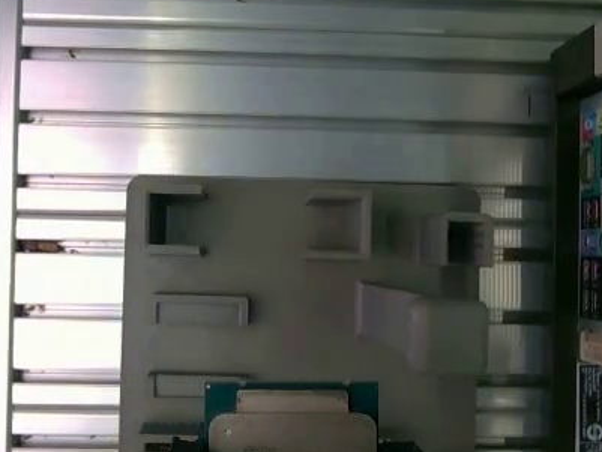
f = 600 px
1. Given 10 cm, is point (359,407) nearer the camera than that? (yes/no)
no
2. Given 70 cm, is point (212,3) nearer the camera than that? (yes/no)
yes
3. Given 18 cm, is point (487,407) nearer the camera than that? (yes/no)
no
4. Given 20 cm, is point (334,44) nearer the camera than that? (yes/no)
no
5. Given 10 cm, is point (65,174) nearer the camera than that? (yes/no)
no
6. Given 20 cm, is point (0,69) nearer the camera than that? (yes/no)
no
